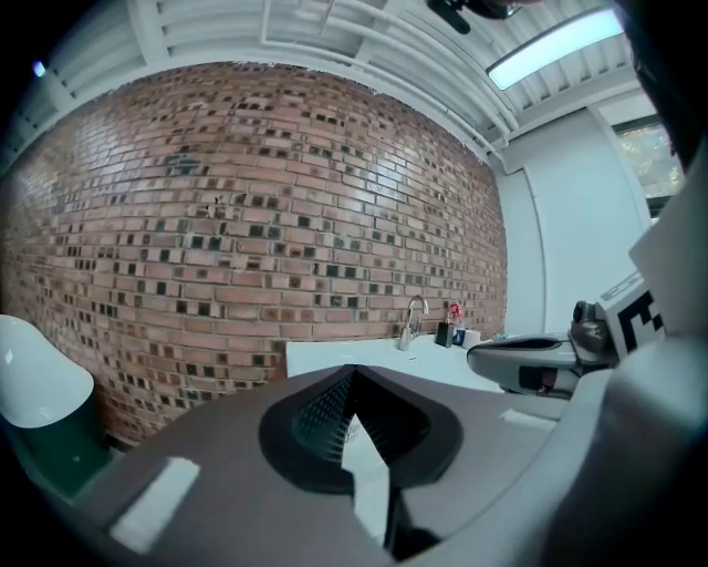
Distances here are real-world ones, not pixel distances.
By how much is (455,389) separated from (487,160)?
2.439 metres

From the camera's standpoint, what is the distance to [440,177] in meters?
0.936

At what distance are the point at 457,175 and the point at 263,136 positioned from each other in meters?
1.293

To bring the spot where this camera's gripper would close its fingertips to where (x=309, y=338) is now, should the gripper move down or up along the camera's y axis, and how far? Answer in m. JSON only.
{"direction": "down", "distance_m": 0.164}

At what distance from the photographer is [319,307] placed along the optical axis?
2.087 feet

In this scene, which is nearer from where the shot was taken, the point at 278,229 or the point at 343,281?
the point at 278,229

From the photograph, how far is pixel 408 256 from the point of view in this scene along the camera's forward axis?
80.3cm

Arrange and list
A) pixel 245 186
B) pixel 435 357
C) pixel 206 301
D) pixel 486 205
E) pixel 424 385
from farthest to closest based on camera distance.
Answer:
pixel 486 205 > pixel 435 357 > pixel 245 186 > pixel 206 301 > pixel 424 385

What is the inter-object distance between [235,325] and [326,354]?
0.353m

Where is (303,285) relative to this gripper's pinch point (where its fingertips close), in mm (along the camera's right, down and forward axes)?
(-196, -44, 506)

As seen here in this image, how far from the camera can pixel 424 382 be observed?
76 mm

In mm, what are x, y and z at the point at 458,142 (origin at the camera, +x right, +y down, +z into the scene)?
(962, -1286, 1101)

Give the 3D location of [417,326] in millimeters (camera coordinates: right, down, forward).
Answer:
(312, 212, 767)

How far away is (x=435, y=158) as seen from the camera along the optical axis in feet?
3.055

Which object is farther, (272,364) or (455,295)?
(455,295)

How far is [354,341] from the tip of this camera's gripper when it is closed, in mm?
609

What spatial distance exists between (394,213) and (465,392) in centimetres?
83.3

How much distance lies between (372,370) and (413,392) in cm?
3.8

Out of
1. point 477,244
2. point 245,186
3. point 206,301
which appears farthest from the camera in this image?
point 477,244

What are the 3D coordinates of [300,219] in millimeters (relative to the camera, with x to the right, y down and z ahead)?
(-207, -245, 611)

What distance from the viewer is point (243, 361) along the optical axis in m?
0.523

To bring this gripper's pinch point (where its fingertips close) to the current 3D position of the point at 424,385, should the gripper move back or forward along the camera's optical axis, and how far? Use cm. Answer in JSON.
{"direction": "back", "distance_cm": 3.8}

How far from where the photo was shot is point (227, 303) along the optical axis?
1.670 ft

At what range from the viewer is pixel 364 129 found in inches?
28.63

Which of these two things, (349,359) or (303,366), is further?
(349,359)

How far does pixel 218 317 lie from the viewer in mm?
495

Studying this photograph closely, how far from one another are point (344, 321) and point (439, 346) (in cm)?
52.3
